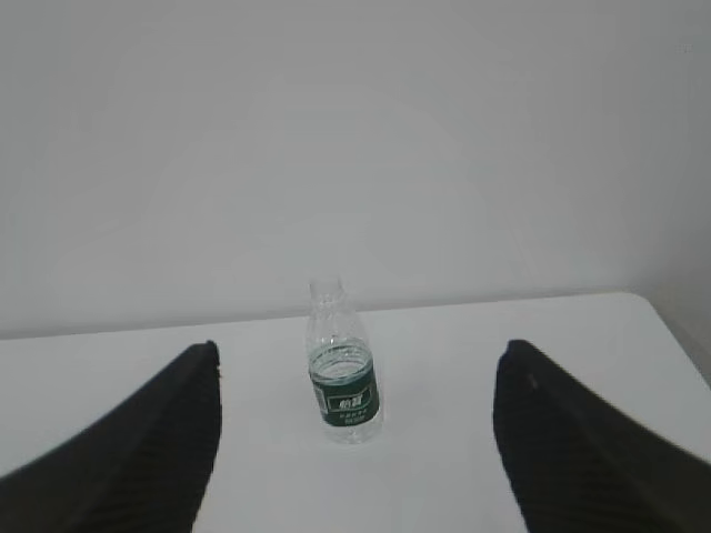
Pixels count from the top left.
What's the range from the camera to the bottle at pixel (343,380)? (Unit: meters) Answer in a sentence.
Measured from the camera, the bottle at pixel (343,380) is 0.504m away.
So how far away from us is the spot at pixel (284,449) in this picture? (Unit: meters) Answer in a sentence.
The camera sees the spot at pixel (284,449) at a depth of 0.548m.
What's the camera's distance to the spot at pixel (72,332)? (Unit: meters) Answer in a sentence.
The picture puts the spot at pixel (72,332) at a depth of 0.797m.
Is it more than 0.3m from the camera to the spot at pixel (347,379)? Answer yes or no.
Yes.
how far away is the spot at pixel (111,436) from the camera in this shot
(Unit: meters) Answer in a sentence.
The spot at pixel (111,436) sits 0.081m from the camera.
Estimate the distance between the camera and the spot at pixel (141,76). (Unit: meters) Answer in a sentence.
The distance from the camera to the spot at pixel (141,76) comes out to 0.597m.
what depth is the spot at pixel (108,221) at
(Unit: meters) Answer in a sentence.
The estimated depth of the spot at pixel (108,221) from the camera is 0.697m.
